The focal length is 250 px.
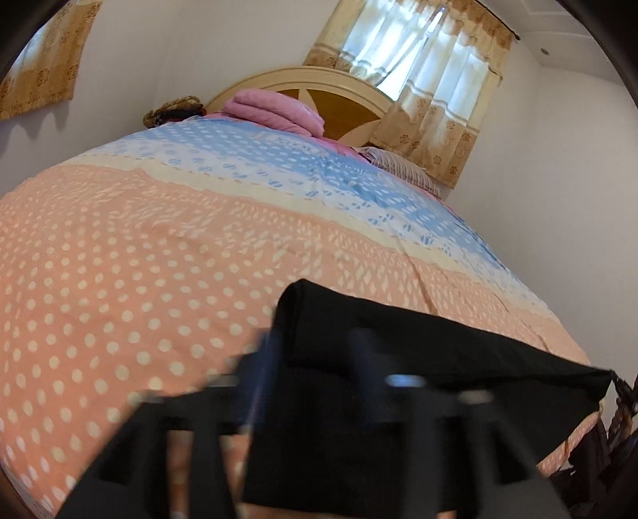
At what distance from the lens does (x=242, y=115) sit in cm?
108.1

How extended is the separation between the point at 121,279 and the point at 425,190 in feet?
5.56

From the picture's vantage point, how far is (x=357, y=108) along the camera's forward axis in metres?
1.41

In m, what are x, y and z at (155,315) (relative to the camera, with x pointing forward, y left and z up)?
(0.148, 0.112, -0.030)

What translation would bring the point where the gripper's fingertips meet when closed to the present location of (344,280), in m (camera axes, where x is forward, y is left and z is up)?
(0.147, -0.037, 0.027)

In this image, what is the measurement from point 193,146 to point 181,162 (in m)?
0.14

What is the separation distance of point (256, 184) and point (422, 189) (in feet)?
4.51

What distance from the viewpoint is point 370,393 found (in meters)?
0.07

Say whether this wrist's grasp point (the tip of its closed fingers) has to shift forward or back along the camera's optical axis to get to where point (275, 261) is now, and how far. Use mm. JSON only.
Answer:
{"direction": "forward", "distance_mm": 125}

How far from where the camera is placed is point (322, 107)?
1.41 metres

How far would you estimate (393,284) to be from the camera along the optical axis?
1.023 ft

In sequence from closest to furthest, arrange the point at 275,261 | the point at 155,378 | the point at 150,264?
the point at 155,378
the point at 150,264
the point at 275,261

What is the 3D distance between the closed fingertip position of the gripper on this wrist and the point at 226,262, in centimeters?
13.1

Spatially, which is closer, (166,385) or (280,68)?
(166,385)

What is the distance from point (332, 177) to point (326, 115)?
1.16 m

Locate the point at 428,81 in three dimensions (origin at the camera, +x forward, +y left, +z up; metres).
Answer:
(1.216, -0.842, 1.393)

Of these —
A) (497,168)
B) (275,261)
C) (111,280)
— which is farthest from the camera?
(497,168)

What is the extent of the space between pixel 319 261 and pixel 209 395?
230 millimetres

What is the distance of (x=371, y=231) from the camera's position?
0.42 meters

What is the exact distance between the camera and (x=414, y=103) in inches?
52.97

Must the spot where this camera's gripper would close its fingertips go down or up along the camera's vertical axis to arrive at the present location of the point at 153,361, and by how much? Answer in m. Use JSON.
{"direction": "down", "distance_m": 0.021}

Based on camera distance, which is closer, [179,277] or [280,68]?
[179,277]

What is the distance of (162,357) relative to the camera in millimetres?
129

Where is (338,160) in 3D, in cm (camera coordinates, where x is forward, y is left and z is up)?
(92.6, -10.8, 46.2)

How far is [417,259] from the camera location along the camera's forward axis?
0.41m

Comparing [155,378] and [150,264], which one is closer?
[155,378]

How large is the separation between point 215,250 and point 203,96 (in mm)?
1777
